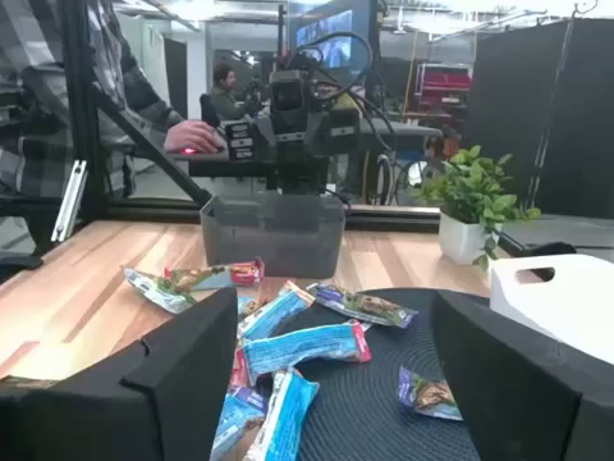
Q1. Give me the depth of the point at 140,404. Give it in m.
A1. 0.054

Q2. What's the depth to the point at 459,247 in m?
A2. 0.635

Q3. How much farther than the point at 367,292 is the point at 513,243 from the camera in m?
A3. 0.160

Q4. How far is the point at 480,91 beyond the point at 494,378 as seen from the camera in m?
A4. 3.984

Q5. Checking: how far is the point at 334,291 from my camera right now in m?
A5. 0.492

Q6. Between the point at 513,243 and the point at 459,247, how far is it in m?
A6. 0.124

